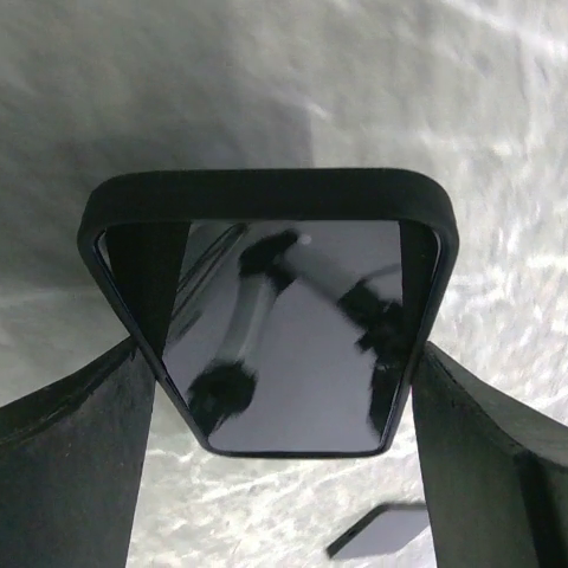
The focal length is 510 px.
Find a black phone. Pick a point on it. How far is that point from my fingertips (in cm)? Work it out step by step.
Where the fingertips would meet: pixel (288, 347), depth: about 14.9 cm
Black phone: pixel (271, 271), depth: about 10.1 cm
Forward = object depth - fingertip depth = 10.1 - 14.9 = -4.8 cm
Right of the fingertips: about -0.1 cm
Down from the fingertips: about -2.1 cm
Straight-line distance = sqrt(forward^2 + right^2 + down^2) = sqrt((-4.8)^2 + (-0.1)^2 + (-2.1)^2) = 5.2 cm
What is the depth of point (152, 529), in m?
0.25
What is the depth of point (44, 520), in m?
0.08
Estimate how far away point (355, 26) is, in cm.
12.6
